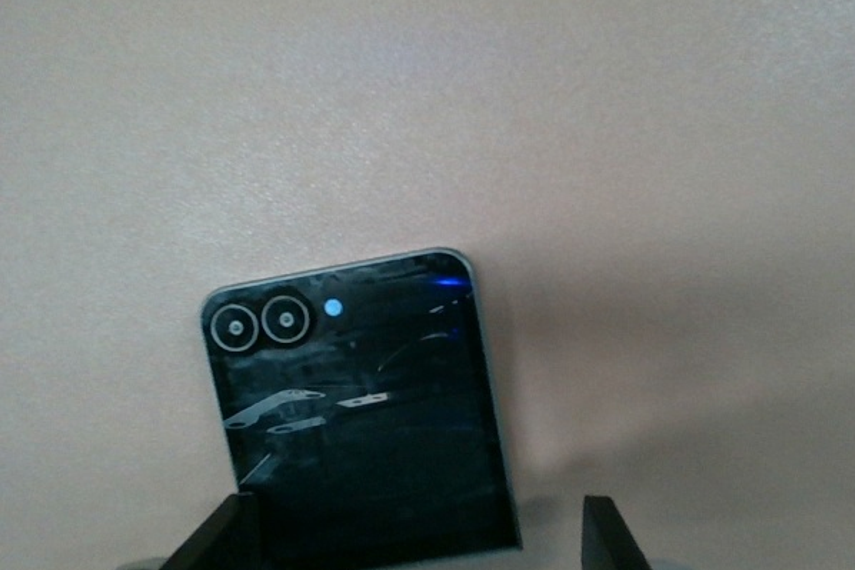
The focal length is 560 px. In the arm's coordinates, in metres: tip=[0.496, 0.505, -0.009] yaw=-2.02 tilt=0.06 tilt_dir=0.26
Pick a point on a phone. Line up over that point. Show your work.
Phone: pixel (351, 370)
Where the gripper would land: (424, 509)
Offset right in the picture ≈ -0.017 m
Offset up in the picture ≈ 0.045 m
Picture right, in the arm's axes = (cos(yaw), sin(yaw)) = (cos(-2.02), sin(-2.02)) = (-0.434, -0.901)
Picture up, in the arm's axes = (-sin(yaw), cos(yaw)) = (0.901, -0.434)
Move = offset right · picture right + offset up · picture up = -0.017 · (-0.434, -0.901) + 0.045 · (0.901, -0.434) = (0.048, -0.004) m
New position = tip + move = (0.496, 0.505) + (0.048, -0.004) = (0.544, 0.501) m
Length of the move = √(0.048² + (-0.004)²) = 0.048 m
Lined up before moving (within 0.02 m)? 0.048 ≥ 0.02, so no
